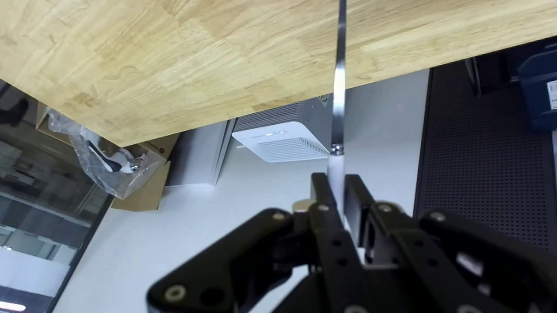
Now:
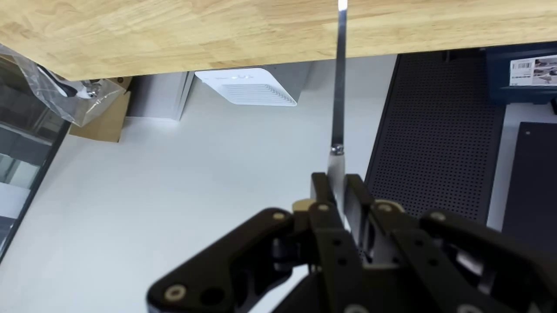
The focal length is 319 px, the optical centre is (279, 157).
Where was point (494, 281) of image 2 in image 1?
on the gripper
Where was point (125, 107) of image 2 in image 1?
[165, 177]
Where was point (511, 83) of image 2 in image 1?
[553, 107]
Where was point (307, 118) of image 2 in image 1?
hidden
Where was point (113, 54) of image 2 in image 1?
[164, 111]
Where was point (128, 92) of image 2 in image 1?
[168, 162]
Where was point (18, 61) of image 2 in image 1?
[73, 143]
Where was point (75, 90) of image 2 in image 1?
[119, 165]
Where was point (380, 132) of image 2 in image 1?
[421, 174]
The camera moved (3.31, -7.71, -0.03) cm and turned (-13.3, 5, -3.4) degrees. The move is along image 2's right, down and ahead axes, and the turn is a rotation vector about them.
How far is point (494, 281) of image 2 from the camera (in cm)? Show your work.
Same point in image 1: it moves with the camera, so can't triangulate
Estimated depth ≈ 10.2 cm
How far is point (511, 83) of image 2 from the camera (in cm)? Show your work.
Same point in image 1: (553, 107)
Lens distortion: small
Corrected for the turn = (553, 107) rotated by (13.3, -5, 3.4) degrees = (526, 49)
Parallax in y = 49 - 83 = -34 px
Pixels from centre = 49 - 157 = -108 px
Depth = (focal length * move down - pixels from centre * move ahead) / parallax = (319 * (-7.71) - (-108) * (-0.03)) / (-34) = (-2459.49 - 3.24) / (-34) = -2462.73 / (-34) = 72.4 cm
